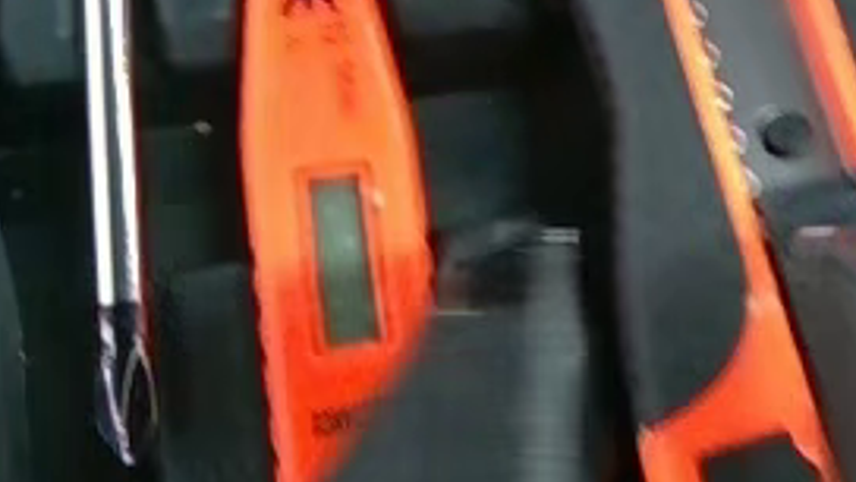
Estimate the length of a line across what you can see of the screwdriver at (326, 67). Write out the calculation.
True size ≈ 1.5 cm
Edge pixels: (243, 77), (396, 59)
Size in the image = √((396 - 243)² + (77 - 59)²) = 154 px
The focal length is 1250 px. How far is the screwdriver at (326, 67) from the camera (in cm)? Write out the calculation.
Depth = focal length · true size / size in the image = 1250 · 1.5 / 154 = 12.2 cm
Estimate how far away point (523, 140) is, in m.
0.139
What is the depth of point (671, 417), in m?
0.112
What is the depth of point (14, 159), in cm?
12.8
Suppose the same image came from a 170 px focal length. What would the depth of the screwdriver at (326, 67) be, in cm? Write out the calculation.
Depth = focal length · true size / size in the image = 170 · 1.5 / 154 = 1.7 cm
